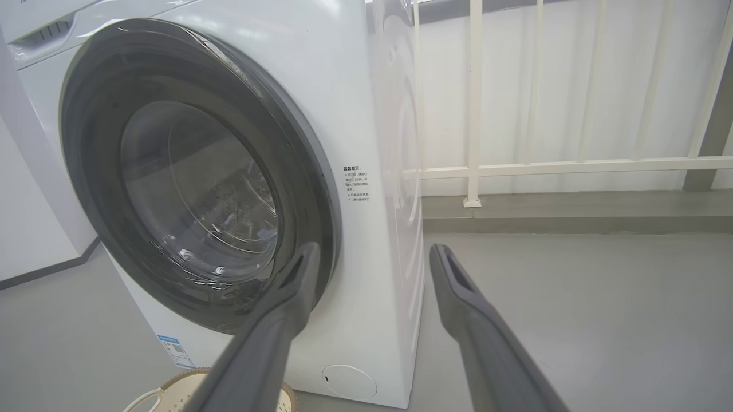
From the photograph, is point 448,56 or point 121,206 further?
point 448,56

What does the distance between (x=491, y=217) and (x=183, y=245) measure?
1.069 metres

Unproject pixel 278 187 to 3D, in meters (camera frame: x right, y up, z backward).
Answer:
(-0.113, 0.055, -0.367)

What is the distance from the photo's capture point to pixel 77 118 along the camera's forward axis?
391 millimetres

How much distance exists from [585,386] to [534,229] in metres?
0.691

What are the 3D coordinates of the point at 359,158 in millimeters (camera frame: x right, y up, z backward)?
(-6, 87, -341)

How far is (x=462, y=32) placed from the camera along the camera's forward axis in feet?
3.535

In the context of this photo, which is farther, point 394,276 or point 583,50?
point 583,50

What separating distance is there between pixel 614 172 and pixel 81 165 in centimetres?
171.0

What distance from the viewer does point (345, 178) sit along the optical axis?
35.8cm

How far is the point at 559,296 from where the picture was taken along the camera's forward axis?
80.4cm

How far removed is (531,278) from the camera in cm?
88.9

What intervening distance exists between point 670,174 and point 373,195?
1.493m

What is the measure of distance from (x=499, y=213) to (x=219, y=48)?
114.1 cm

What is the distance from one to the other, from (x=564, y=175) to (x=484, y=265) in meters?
0.655

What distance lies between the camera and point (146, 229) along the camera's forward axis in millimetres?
511

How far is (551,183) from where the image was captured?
126.5 centimetres

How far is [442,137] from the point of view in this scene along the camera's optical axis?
4.147 ft

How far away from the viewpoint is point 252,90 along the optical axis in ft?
0.972

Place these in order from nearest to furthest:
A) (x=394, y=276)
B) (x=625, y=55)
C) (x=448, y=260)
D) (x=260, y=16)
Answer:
1. (x=448, y=260)
2. (x=260, y=16)
3. (x=394, y=276)
4. (x=625, y=55)

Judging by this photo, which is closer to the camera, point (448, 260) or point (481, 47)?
point (448, 260)

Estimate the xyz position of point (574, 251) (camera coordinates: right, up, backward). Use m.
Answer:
(0.751, -0.077, -0.989)

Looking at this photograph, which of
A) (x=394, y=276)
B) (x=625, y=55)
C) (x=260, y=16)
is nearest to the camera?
(x=260, y=16)
